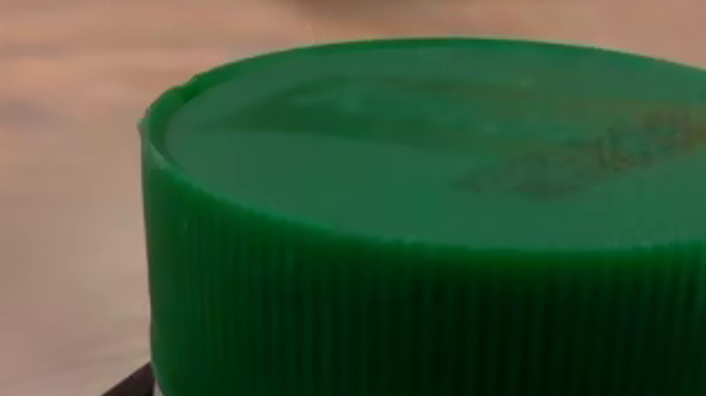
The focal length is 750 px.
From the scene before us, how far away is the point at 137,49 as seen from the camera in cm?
23.6

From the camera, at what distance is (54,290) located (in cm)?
25.0

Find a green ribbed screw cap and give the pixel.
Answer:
(489, 255)

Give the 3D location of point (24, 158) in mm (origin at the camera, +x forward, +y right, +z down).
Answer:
(242, -98, -13)

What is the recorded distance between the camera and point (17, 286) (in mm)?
249

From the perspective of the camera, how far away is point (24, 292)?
250mm

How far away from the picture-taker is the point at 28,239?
247 mm

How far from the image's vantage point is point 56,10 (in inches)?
9.16

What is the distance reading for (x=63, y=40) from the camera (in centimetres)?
23.5

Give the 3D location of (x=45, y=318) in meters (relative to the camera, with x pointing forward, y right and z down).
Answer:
(0.252, -0.094, 0.037)

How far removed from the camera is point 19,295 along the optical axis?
25.0 cm

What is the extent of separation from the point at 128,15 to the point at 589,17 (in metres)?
0.14
